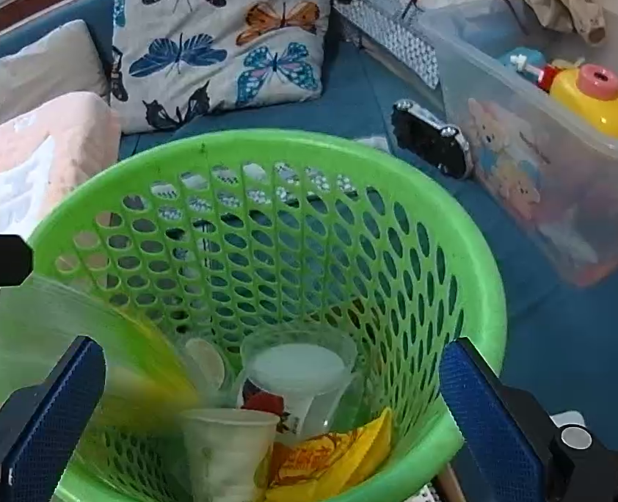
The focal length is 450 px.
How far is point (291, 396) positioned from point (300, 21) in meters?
0.995

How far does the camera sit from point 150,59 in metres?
1.021

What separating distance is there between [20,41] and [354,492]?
56.20 inches

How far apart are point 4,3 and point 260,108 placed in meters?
1.382

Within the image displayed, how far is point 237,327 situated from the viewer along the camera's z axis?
389 mm

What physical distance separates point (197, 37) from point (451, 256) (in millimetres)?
1002

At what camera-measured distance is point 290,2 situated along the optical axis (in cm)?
103.9

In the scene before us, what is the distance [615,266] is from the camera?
50.4 centimetres

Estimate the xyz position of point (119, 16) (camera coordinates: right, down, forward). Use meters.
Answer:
(-0.495, -0.617, 1.002)

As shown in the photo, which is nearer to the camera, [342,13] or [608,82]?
[608,82]

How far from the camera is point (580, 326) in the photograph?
48.3cm

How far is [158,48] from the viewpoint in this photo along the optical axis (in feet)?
3.329

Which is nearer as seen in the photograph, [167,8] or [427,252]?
[427,252]

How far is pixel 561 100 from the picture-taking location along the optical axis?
426mm

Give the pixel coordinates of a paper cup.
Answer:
(228,453)

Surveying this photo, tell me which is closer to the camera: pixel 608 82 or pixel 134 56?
pixel 608 82

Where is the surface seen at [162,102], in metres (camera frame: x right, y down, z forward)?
(-0.356, -0.362, 1.024)

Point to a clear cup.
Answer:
[305,376]

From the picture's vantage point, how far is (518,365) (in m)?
0.475

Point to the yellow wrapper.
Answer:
(327, 461)
